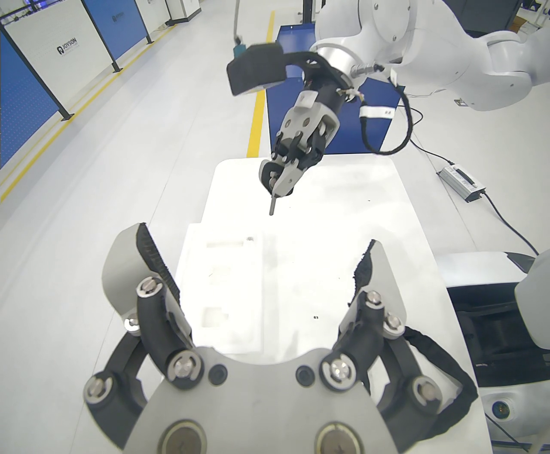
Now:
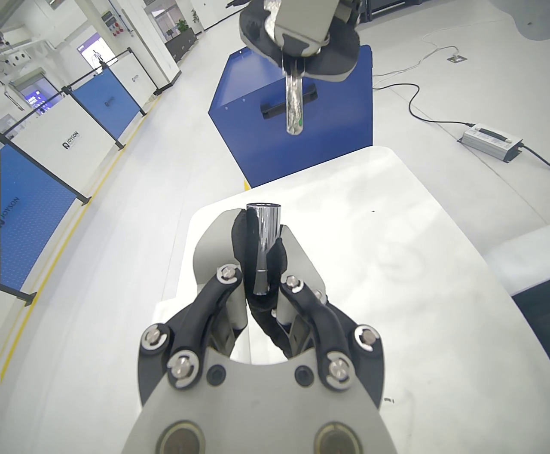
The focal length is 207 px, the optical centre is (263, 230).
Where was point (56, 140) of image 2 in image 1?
[51, 41]
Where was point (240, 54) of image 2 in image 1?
[291, 29]
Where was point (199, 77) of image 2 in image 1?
[220, 23]
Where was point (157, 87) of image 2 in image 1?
[171, 17]
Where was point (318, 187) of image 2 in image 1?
[333, 172]
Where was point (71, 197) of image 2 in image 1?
[53, 108]
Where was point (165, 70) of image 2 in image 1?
[185, 2]
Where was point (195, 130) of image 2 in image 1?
[205, 79]
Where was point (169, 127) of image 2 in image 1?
[176, 66]
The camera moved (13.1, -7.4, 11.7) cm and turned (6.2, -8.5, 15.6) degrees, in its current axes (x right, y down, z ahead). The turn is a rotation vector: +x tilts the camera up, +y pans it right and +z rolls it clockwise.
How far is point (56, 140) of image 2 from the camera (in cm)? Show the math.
Match in image 1: (51, 41)
Lens distortion: too large to triangulate
Estimated depth ≈ 266.1 cm
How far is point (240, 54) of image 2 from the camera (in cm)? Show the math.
Match in image 1: (291, 29)
Lens distortion: too large to triangulate
Estimated depth ≈ 88.6 cm
